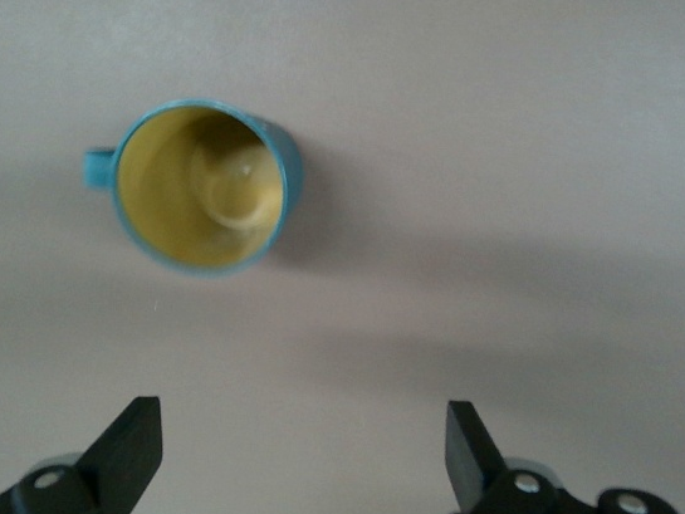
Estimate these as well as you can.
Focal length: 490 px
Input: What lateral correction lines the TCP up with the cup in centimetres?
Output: 7.7 centimeters to the left
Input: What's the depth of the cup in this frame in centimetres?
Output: 32.1 centimeters
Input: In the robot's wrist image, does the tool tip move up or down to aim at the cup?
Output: Up
